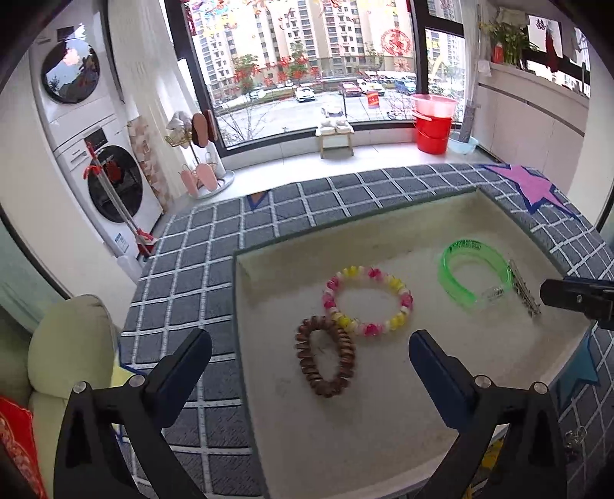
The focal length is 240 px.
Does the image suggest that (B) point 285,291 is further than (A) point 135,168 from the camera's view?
No

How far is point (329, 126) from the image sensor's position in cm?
154.0

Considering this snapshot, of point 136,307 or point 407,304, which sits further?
point 136,307

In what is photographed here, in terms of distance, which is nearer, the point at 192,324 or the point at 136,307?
the point at 192,324

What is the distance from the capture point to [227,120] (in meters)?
1.59

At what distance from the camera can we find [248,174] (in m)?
1.70

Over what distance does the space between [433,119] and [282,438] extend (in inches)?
75.75

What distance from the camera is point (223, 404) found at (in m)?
0.15

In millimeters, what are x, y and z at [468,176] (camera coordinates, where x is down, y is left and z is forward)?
(-139, -259, 304)

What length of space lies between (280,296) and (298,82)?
1.87m

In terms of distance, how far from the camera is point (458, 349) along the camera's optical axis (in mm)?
146

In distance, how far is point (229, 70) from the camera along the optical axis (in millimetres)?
1278

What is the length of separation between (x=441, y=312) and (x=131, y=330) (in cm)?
31.3

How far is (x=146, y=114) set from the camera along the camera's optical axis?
114.9cm

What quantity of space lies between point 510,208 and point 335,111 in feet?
5.90

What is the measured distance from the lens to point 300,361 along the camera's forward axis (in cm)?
15.3

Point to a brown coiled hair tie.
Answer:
(325,356)

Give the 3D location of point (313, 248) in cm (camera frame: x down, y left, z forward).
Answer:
(-1.3, -0.4, 21.9)
